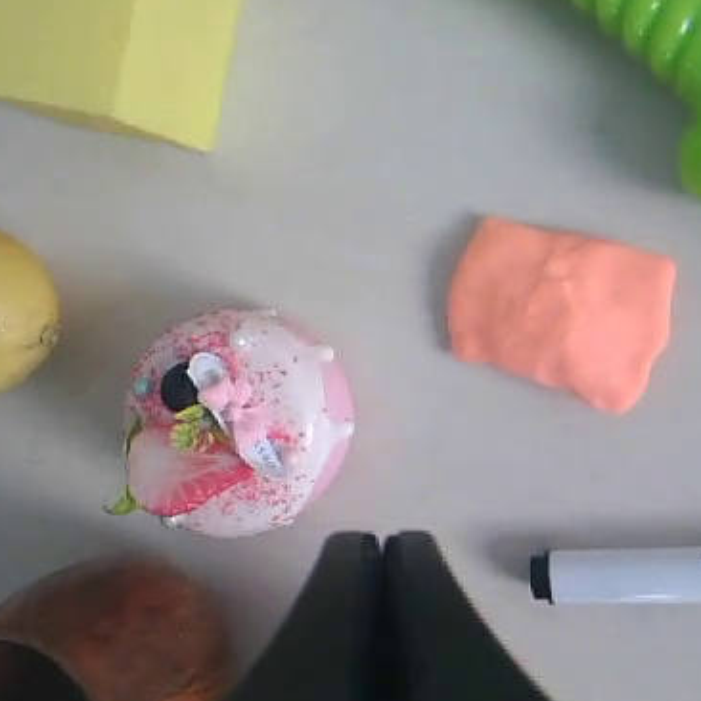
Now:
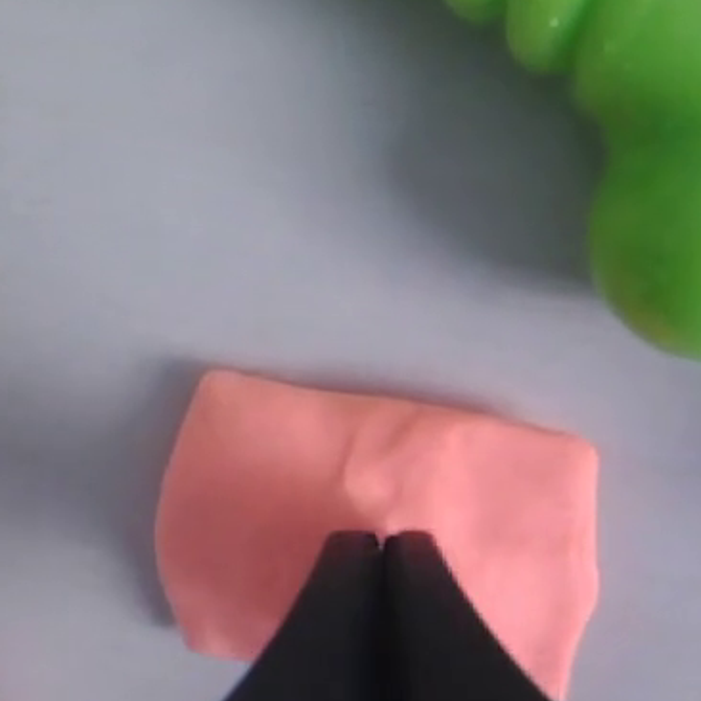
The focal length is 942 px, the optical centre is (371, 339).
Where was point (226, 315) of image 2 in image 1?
[501, 194]
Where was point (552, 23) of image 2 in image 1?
[667, 56]
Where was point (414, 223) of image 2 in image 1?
[599, 156]
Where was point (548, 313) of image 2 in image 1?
[662, 206]
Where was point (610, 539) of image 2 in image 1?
[682, 329]
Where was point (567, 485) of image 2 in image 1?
[658, 283]
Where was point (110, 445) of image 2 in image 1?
[433, 254]
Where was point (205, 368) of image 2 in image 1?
[486, 220]
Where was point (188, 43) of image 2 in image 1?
[505, 66]
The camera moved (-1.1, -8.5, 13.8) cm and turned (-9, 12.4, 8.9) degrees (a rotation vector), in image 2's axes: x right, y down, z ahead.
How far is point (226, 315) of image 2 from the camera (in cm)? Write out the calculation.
Match in image 1: (501, 194)
Lens distortion: small
Without the rotation = (501, 194) rotated by (9, -12.4, -8.9) degrees = (261, 35)
Shift in y = 35 - 315 = -280 px
Pixels from centre = 35 - 339 = -304 px
Depth = (focal length * move down - pixels from centre * move ahead) / shift = (942 * (-8.5) - (-304) * 13.8) / (-280) = (-8007 - (-4195.2)) / (-280) = -3811.8 / (-280) = 13.6 cm
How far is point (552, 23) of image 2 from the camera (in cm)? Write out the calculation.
Match in image 1: (667, 56)
Lens distortion: small
Without the rotation = (667, 56) rotated by (9, -12.4, -8.9) degrees = (407, -128)
Shift in y = -128 - 23 = -151 px
Pixels from centre = -128 - 339 = -467 px
Depth = (focal length * move down - pixels from centre * move ahead) / shift = (942 * (-8.5) - (-467) * 13.8) / (-151) = (-8007 - (-6444.6)) / (-151) = -1562.4 / (-151) = 10.3 cm
